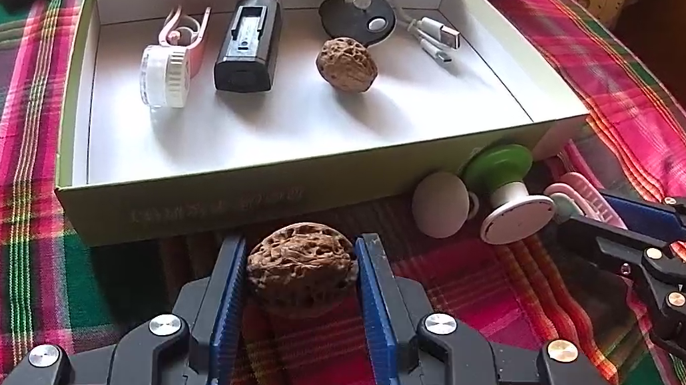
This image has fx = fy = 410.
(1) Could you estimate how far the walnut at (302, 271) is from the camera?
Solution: 106 mm
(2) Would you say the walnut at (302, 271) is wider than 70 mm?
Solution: no
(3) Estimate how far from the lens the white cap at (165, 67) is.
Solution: 161 mm
